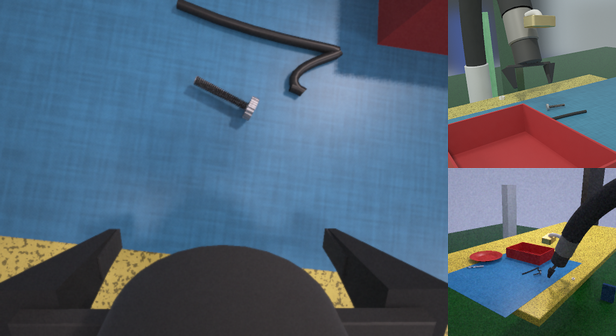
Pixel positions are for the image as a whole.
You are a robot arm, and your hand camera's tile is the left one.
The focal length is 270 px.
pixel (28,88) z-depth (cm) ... 16
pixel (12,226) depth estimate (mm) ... 150
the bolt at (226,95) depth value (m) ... 0.16
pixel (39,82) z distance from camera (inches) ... 6
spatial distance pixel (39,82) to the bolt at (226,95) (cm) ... 11
